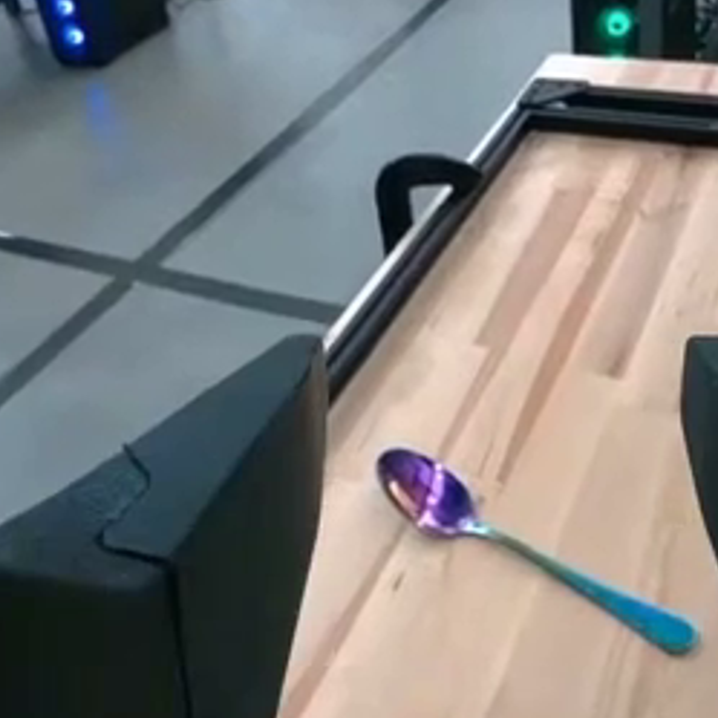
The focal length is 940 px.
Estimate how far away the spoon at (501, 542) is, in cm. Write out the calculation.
Physical size ≈ 19.7 cm
Edges: (379, 464), (675, 653)
Size in the image = √((675 − 379)² + (653 − 464)²) = 351 px
Distance from the camera = focal length × physical size / size in the image = 940 × 19.7 / 351 = 52.8 cm
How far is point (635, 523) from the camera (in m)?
0.545
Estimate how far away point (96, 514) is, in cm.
6.4
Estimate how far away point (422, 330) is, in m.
0.717
